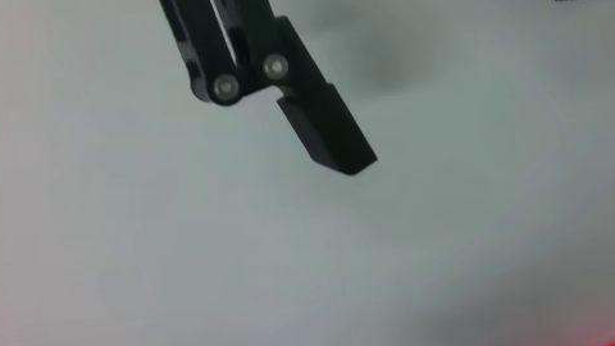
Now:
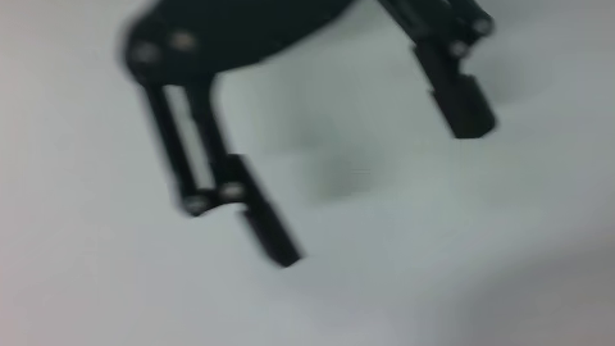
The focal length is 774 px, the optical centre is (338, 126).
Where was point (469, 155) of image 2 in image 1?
[557, 30]
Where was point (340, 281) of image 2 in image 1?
[392, 189]
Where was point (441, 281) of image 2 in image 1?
[524, 190]
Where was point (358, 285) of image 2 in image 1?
[416, 194]
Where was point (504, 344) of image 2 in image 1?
[607, 269]
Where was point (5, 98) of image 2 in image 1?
out of view
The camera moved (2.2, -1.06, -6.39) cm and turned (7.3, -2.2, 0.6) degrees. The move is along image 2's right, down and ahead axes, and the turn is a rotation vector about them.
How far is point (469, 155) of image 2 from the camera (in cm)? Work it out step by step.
In image 1: (557, 30)
Lens distortion: small
Without the rotation = (557, 30) rotated by (-7.3, 2.2, -0.6) degrees = (587, 126)
Shift in x = 587 − 469 = 118 px
Pixels from centre = 587 − 338 = 249 px
Depth = (focal length × move right − pixels from centre × move ahead) ÷ shift = (774 × 2.2 − 249 × (-6.39)) ÷ 118 = (1702.8 − (-1591.11)) ÷ 118 = 3293.91 ÷ 118 = 27.9 cm
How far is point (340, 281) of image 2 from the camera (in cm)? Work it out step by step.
In image 1: (392, 189)
Lens distortion: small
Without the rotation = (392, 189) rotated by (-7.3, 2.2, -0.6) degrees = (424, 290)
Shift in x = 424 − 340 = 84 px
Pixels from centre = 424 − 338 = 86 px
Depth = (focal length × move right − pixels from centre × move ahead) ÷ shift = (774 × 2.2 − 86 × (-6.39)) ÷ 84 = (1702.8 − (-549.54)) ÷ 84 = 2252.34 ÷ 84 = 26.8 cm
